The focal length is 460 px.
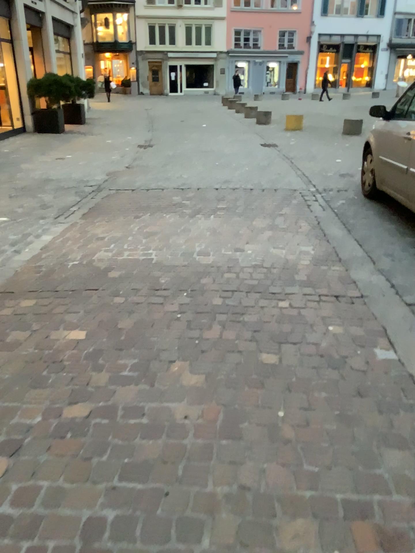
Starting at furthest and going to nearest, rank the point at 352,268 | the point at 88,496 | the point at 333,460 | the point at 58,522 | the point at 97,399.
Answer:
1. the point at 352,268
2. the point at 97,399
3. the point at 333,460
4. the point at 88,496
5. the point at 58,522

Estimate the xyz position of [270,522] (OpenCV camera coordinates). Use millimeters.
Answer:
(203, 806, 1456)

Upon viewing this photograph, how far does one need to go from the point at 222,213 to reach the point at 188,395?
315 cm

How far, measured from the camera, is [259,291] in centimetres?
313

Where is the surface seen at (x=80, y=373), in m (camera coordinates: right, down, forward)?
(-0.61, 0.50, 2.21)

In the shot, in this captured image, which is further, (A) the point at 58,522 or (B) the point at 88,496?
(B) the point at 88,496

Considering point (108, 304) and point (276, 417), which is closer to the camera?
point (276, 417)

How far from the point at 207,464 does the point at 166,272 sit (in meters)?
1.89

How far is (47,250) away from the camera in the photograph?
3.95 m

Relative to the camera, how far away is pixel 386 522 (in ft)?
4.83

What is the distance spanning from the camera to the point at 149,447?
5.76 feet

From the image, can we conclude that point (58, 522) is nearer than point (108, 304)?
Yes

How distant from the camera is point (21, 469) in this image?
5.45ft

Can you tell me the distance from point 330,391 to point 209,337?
725mm

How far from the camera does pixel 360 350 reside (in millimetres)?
2473

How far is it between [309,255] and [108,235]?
1.85 m

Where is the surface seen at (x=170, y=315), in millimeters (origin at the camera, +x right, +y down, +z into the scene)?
(-218, 273, 2768)

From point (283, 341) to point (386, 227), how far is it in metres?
2.67

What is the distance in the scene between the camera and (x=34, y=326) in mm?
2674

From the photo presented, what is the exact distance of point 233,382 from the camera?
2.15 metres

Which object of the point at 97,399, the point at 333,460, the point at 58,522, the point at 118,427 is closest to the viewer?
the point at 58,522

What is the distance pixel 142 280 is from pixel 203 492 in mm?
1890

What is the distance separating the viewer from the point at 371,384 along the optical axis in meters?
2.18
